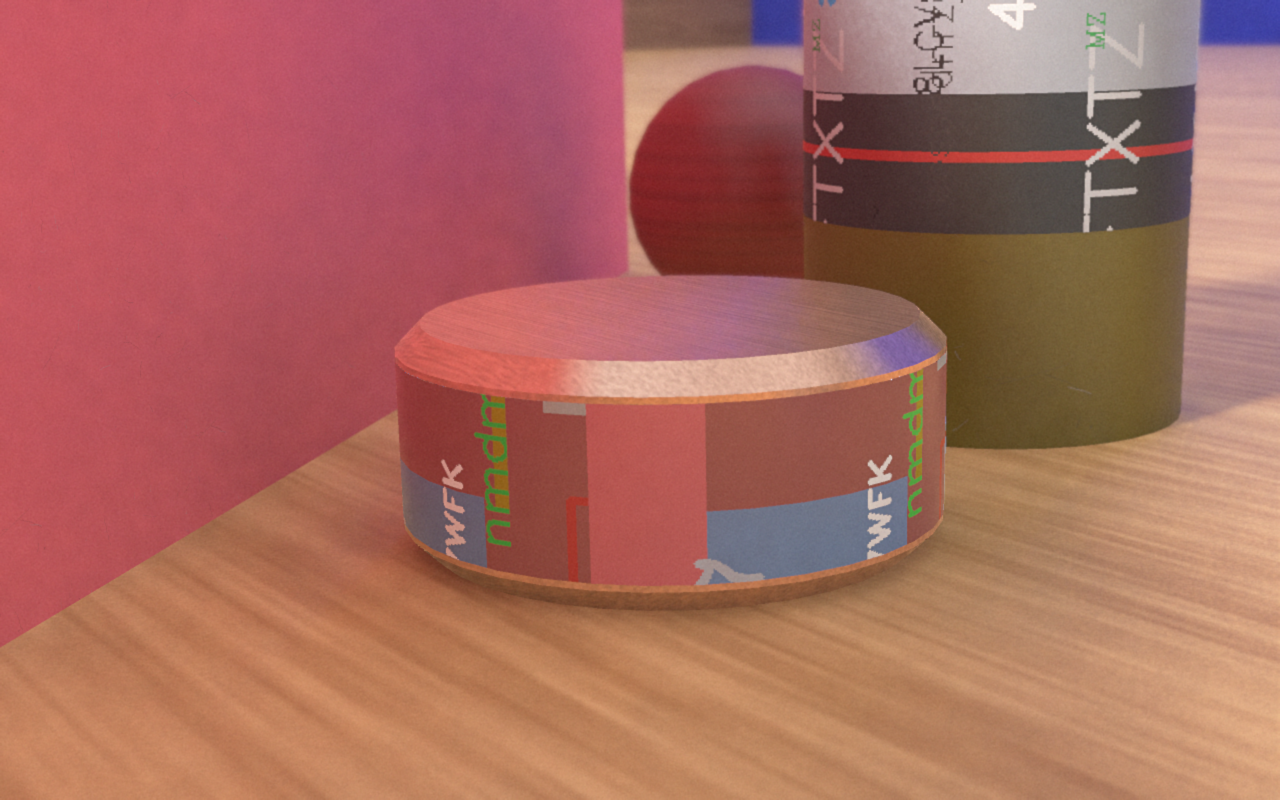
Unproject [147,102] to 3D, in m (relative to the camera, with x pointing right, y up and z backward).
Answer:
(-0.075, 0.045, -0.259)

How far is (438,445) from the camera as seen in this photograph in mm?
242

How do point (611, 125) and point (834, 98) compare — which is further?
point (611, 125)

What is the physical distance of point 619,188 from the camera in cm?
53.7

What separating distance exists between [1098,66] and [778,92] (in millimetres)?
140

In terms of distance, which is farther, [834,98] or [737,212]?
[737,212]

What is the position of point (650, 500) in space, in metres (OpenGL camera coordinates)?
(0.001, -0.013, -0.227)

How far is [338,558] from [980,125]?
0.448 feet

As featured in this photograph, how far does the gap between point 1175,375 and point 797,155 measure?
127mm

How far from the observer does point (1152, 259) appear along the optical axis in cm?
31.6

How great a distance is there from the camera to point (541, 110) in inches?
17.88

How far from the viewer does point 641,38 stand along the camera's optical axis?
4.201 metres

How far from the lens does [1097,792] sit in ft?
0.581

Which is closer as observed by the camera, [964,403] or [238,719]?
[238,719]

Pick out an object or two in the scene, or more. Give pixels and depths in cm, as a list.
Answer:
- can [672, 438]: 22.5 cm

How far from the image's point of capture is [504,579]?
23.7 centimetres

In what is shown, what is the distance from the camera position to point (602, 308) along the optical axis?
0.269m

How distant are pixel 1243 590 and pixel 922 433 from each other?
0.049 m
